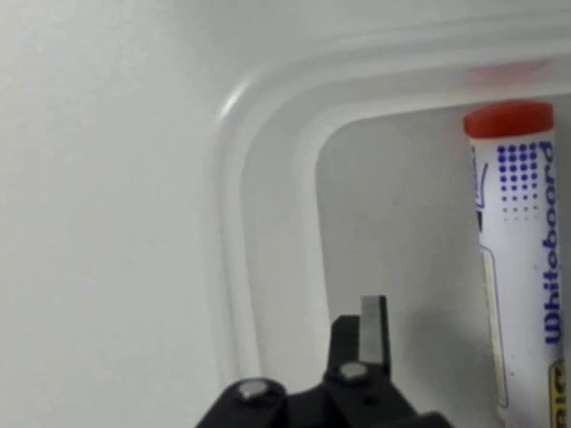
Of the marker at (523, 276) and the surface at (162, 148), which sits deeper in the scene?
The surface at (162, 148).
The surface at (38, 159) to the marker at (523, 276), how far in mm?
Approx. 128 mm.
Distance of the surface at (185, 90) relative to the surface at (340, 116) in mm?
Approx. 40 mm.
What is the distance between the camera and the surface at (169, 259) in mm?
Approx. 188 mm.
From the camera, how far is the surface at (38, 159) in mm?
Approx. 187 mm.
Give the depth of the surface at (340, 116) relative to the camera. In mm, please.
Approx. 173 mm.
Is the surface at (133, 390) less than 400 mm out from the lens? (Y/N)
Y.
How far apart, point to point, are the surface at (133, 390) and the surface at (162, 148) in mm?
Approx. 70 mm.
